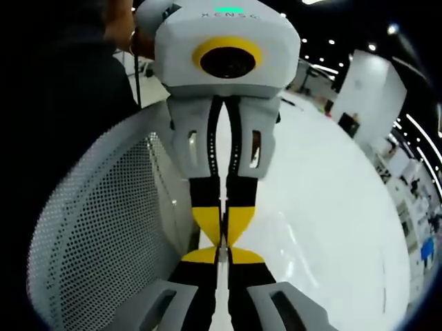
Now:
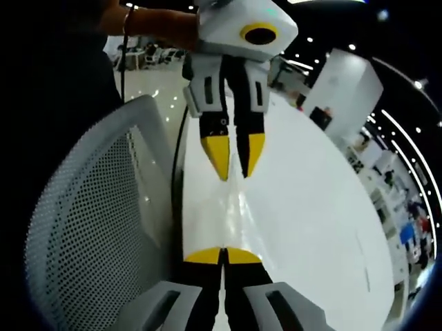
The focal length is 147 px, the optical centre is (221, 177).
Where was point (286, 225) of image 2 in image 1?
[308, 242]
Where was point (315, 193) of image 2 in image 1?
[341, 206]
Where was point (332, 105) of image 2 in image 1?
[359, 110]
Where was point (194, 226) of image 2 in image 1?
hidden
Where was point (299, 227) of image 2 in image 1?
[321, 244]
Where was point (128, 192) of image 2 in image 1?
[142, 200]
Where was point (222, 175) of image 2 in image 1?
moved
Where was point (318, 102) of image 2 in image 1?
[346, 108]
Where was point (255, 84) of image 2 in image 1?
moved
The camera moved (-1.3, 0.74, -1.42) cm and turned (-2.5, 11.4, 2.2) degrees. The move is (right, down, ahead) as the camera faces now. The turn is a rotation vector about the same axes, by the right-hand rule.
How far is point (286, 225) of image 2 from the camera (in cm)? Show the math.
In image 1: (308, 242)
Lens distortion: too large to triangulate
Estimated depth ≈ 28.0 cm
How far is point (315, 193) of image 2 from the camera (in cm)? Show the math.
In image 1: (341, 206)
Lens distortion: too large to triangulate
Estimated depth ≈ 39.4 cm
